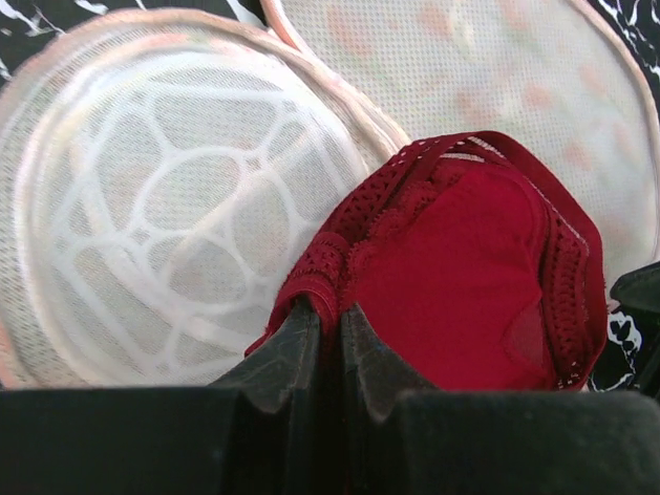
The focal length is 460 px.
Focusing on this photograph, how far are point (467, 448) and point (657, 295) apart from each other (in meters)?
0.214

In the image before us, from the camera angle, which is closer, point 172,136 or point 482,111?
point 172,136

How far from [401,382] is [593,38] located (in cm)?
32.0

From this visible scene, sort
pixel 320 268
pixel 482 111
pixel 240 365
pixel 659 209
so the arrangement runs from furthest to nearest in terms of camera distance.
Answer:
pixel 659 209, pixel 482 111, pixel 320 268, pixel 240 365

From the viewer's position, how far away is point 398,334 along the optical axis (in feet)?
0.484

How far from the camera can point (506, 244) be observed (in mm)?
154

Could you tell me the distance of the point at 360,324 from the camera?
0.115 meters

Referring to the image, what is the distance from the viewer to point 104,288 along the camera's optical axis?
0.177m

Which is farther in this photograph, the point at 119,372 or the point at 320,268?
the point at 119,372

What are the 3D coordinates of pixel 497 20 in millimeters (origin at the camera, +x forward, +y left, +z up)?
(269, -101, 136)

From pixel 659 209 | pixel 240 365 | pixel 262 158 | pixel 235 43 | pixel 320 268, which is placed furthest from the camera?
pixel 659 209

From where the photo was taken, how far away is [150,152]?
0.597ft

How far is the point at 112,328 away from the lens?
0.176 metres

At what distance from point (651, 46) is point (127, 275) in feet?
1.244

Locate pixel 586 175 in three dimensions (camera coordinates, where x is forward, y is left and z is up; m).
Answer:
(0.298, -0.171, 0.048)

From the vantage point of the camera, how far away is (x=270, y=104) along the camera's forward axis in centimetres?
19.5

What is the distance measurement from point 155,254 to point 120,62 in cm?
7.5

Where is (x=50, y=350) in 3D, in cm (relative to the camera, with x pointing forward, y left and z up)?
(15.9, 9.8, -3.6)

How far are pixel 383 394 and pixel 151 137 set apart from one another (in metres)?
0.150

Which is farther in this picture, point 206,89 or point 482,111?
point 482,111

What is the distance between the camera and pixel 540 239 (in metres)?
0.160

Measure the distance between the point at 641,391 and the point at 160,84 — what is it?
36.6 cm

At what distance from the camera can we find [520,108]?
0.275m
